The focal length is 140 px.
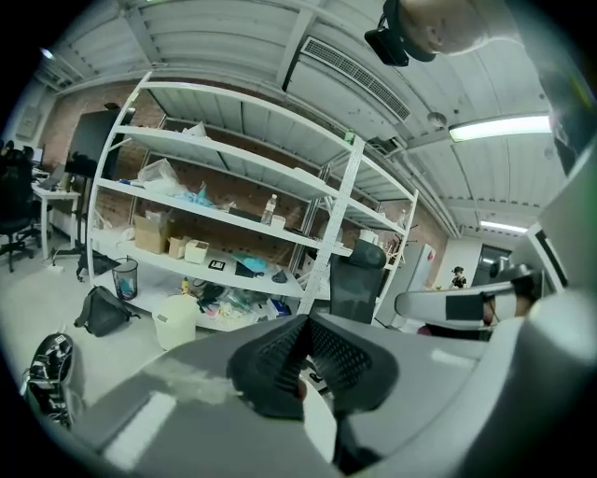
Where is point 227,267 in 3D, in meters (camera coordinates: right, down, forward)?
(-0.588, 0.190, 1.008)

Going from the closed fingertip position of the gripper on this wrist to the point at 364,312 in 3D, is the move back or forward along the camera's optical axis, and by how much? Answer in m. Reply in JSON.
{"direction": "forward", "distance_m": 0.785}

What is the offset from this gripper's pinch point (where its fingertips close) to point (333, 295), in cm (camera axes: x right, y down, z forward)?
(17.1, 25.7, 68.3)

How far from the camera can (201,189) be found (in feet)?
3.456

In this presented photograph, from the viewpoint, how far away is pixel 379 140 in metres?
1.558

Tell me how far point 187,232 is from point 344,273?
1554 mm

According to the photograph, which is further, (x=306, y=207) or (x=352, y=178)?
(x=306, y=207)

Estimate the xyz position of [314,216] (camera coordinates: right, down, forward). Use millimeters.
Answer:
(133, -302, 1564)

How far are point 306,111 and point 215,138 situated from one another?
3.521 ft

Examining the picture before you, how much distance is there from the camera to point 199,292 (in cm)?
109.6

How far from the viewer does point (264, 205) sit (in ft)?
4.728

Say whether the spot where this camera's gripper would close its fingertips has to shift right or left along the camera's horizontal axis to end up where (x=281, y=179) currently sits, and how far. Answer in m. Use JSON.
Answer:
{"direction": "left", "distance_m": 0.191}

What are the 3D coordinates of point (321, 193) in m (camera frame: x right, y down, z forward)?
(0.150, -0.404, 1.114)

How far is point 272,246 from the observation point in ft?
5.132

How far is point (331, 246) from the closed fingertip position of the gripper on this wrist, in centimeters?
99.6

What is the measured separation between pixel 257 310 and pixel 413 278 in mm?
2119

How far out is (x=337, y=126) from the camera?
1.388 meters

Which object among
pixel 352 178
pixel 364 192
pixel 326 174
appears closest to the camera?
pixel 352 178

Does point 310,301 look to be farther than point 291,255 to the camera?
No

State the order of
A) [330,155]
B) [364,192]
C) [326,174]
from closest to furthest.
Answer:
[330,155], [326,174], [364,192]

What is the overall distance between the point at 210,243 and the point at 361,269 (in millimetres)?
1453

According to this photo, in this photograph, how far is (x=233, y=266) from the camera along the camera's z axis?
107.0 cm

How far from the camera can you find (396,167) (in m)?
1.659

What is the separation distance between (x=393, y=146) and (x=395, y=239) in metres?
1.433

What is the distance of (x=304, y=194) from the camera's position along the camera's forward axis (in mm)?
1344

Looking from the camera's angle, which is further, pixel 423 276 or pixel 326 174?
pixel 423 276

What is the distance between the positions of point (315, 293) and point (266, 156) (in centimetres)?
142.7
